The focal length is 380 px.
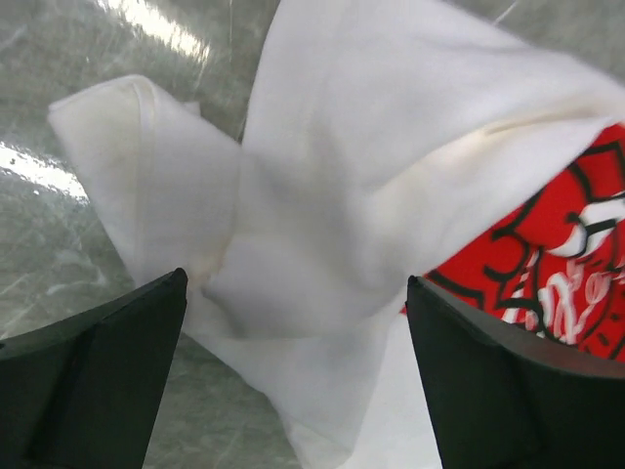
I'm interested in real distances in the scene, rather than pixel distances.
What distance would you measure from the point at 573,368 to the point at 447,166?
0.419 feet

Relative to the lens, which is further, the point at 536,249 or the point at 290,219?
the point at 536,249

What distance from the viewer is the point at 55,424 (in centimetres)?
7.5

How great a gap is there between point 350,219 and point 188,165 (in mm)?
73

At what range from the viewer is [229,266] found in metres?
0.172

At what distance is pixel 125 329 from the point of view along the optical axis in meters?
0.102

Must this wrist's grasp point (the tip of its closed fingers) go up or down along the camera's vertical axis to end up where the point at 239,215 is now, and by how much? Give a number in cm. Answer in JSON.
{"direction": "up", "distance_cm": 2.7}

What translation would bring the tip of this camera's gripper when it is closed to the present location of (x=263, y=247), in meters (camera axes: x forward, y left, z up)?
(0.026, 0.016, 0.013)

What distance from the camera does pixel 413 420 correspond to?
0.270 metres

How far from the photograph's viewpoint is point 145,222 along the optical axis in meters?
0.157

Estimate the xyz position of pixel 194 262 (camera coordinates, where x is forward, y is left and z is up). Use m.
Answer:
(0.170, 0.052, -0.011)

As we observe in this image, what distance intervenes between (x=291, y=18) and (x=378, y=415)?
9.42 inches

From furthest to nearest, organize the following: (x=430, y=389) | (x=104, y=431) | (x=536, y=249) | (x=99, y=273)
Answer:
1. (x=536, y=249)
2. (x=99, y=273)
3. (x=430, y=389)
4. (x=104, y=431)

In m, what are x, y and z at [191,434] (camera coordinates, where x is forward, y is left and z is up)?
(0.212, 0.067, -0.110)

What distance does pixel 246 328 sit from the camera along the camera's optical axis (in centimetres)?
18.1

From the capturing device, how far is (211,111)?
163 mm

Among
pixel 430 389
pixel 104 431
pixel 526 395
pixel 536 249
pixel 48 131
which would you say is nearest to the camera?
pixel 526 395

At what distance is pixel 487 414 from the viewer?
0.265 feet

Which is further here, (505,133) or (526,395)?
(505,133)

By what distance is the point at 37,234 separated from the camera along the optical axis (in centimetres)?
15.6

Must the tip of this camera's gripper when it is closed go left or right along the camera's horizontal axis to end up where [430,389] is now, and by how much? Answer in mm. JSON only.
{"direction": "right", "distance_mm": 44}

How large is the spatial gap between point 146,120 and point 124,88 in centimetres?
1.4

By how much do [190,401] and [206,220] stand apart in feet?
0.343

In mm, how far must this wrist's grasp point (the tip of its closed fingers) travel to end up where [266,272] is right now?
29

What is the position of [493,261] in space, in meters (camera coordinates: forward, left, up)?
(0.245, -0.118, -0.016)

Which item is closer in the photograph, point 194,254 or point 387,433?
point 194,254

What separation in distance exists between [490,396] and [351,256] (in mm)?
105
